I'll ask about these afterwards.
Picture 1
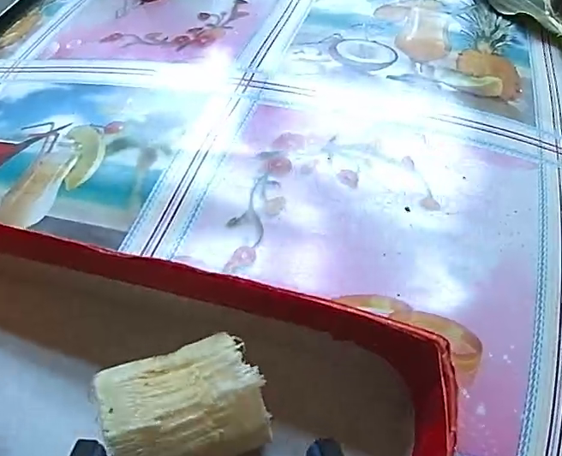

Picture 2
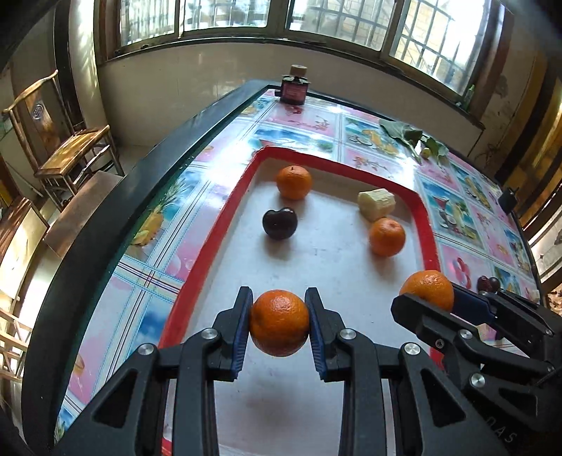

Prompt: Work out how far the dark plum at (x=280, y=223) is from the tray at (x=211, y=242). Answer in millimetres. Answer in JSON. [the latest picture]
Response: {"answer_mm": 58}

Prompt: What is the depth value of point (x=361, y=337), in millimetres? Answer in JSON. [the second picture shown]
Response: {"answer_mm": 74}

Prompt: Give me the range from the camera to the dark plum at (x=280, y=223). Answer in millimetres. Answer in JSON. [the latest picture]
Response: {"answer_mm": 178}

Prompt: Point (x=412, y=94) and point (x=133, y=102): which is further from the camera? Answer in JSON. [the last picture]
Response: {"answer": "point (x=133, y=102)"}

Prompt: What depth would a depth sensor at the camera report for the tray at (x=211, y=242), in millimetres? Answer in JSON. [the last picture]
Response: {"answer_mm": 157}

